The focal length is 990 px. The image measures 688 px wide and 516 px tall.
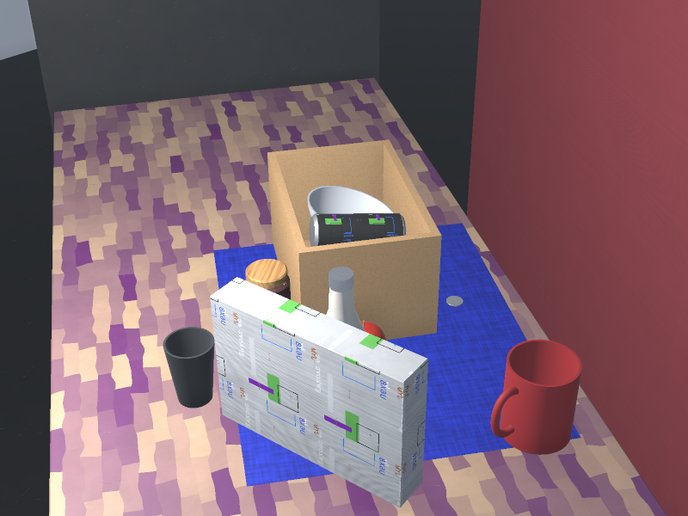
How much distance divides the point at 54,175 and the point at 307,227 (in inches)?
21.55

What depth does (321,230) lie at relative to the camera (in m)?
1.396

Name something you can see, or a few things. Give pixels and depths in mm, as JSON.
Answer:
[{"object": "can", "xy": [354, 227], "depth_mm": 1407}, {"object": "cup", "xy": [193, 369], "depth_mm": 1278}]

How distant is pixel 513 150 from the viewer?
2.156 m

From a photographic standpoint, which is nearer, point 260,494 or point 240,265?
point 260,494

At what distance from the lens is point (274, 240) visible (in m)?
1.627

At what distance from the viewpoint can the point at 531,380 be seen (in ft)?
4.239

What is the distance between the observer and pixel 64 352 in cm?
142.6

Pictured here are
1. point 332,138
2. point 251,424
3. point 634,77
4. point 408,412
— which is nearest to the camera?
point 408,412

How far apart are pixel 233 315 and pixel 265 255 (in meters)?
0.445

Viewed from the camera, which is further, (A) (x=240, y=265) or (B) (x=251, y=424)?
(A) (x=240, y=265)

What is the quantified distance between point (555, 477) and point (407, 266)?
0.351 meters

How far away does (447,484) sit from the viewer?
3.950 ft

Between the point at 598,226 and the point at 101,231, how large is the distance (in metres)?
0.891

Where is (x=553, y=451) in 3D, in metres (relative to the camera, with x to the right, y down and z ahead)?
(0.264, 0.244, 1.244)

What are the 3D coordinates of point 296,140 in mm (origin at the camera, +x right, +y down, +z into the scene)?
(-96, -236, 1982)

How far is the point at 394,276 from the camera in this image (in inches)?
54.38

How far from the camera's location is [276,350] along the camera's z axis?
117.3 cm
